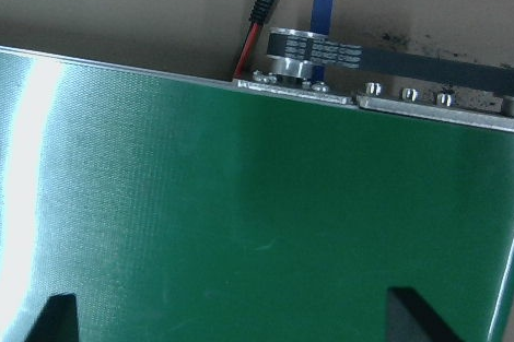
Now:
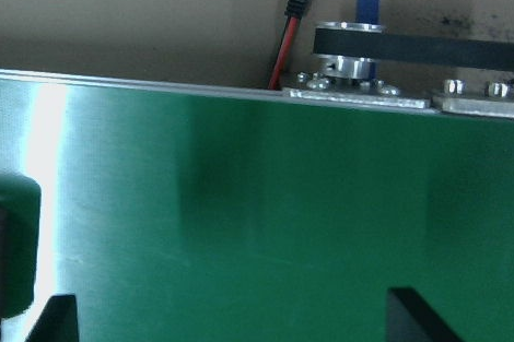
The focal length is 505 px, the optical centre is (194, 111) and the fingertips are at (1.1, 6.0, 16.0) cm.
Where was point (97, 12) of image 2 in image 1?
[88, 5]
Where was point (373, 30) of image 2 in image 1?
[316, 37]
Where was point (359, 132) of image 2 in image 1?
[292, 121]
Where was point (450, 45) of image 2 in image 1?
[380, 55]
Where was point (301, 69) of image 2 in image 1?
[258, 68]
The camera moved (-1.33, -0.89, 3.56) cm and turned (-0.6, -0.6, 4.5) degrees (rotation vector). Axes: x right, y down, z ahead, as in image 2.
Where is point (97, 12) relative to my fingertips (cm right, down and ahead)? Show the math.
In image 1: (88, 5)
Lens distortion: small
Without the rotation = (88, 5) rotated by (0.6, 0.6, -4.5) degrees = (85, 8)
Disparity in x = 85 - 97 = -12 px
Pixels from centre = 85 - 194 = -109 px
Depth = (focal length * move right - pixels from centre * move ahead) / disparity = (505 * (-1.33) - (-109) * 3.56) / (-12) = (-671.65 - (-388.04)) / (-12) = -283.61 / (-12) = 23.6 cm
Right of the camera = (x - centre x) * depth / focal length = (97 - 194) * 23.6 / 505 = -4.5 cm
Down from the camera = (y - centre y) * depth / focal length = (12 - 111) * 23.6 / 505 = -4.6 cm
From the fingertips = (right, down, depth) - fingertips = (-4.5, -4.6, 23.6) - (1.1, 6.0, 16.0) = (-5.6, -10.6, 7.6) cm
Would the fingertips close on that exact spot? no
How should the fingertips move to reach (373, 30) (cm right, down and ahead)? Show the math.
In image 1: (316, 37)
Lens distortion: small
Without the rotation = (316, 37) rotated by (0.6, 0.6, -4.5) degrees = (315, 22)
Disparity in x = 315 - 373 = -58 px
Pixels from centre = 315 - 194 = 121 px
Depth = (focal length * move right - pixels from centre * move ahead) / disparity = (505 * (-1.33) - 121 * 3.56) / (-58) = (-671.65 - 430.76) / (-58) = -1102.41 / (-58) = 19.0 cm
Right of the camera = (x - centre x) * depth / focal length = (373 - 194) * 19.0 / 505 = 6.7 cm
Down from the camera = (y - centre y) * depth / focal length = (30 - 111) * 19.0 / 505 = -3.0 cm
From the fingertips = (right, down, depth) - fingertips = (6.7, -3.0, 19.0) - (1.1, 6.0, 16.0) = (5.6, -9.0, 3.0) cm
Would the fingertips close on that exact spot? no
